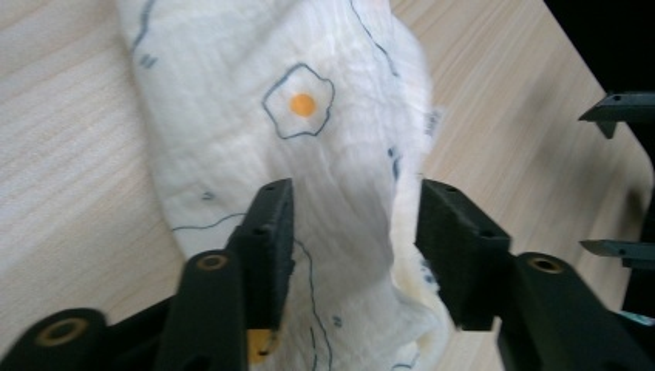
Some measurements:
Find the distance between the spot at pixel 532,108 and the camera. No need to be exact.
24 centimeters.
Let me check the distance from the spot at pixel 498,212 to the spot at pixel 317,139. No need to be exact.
15 centimeters.
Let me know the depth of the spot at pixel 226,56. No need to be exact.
12 centimeters.
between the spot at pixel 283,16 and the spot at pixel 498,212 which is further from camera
The spot at pixel 498,212.
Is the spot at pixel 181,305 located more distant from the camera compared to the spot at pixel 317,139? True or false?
False.
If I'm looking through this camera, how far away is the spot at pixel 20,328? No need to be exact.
10 centimeters.
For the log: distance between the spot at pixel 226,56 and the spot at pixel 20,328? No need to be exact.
11 centimeters.
